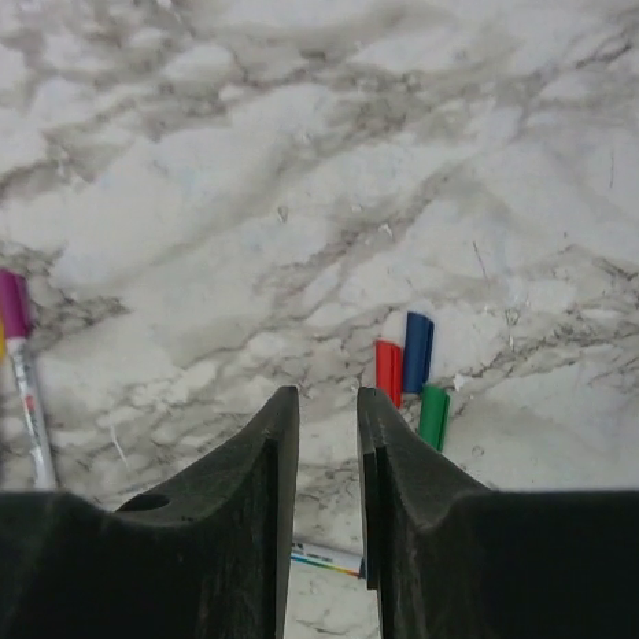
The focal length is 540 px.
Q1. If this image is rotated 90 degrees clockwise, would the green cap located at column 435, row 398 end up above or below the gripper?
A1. Below

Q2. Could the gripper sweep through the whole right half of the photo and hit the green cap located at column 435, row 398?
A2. Yes

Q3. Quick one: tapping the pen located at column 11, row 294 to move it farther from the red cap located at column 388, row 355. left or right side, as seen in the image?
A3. Right

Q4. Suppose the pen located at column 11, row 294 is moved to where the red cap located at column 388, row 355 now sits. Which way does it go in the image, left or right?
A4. Right

